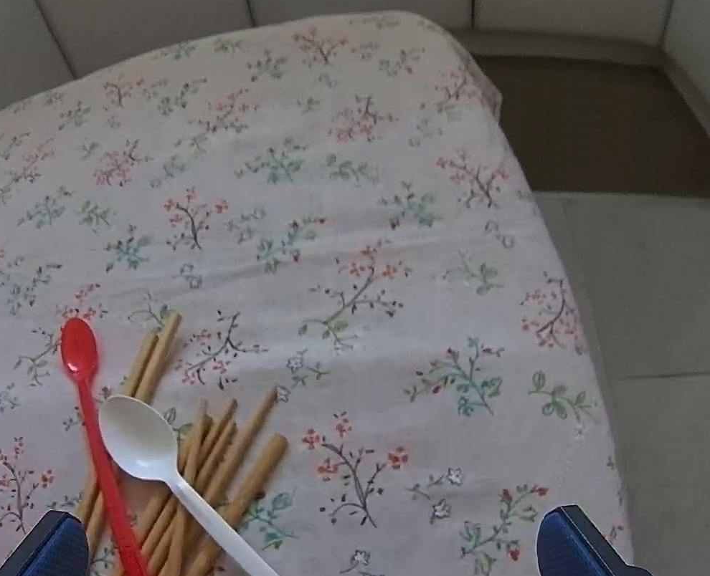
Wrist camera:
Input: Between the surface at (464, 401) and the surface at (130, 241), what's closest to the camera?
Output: The surface at (464, 401)
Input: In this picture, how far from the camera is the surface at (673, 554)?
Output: Around 46 centimeters
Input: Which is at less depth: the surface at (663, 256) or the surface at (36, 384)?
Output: The surface at (36, 384)
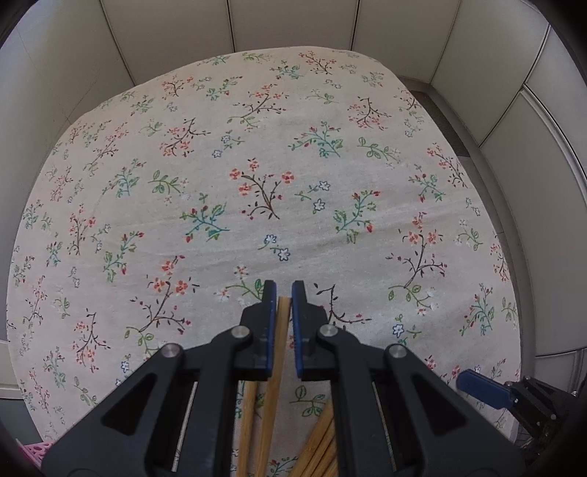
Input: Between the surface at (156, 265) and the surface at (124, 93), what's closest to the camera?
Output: The surface at (156, 265)
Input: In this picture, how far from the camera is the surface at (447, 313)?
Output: Around 13 centimeters
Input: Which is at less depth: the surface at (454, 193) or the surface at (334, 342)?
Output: The surface at (334, 342)
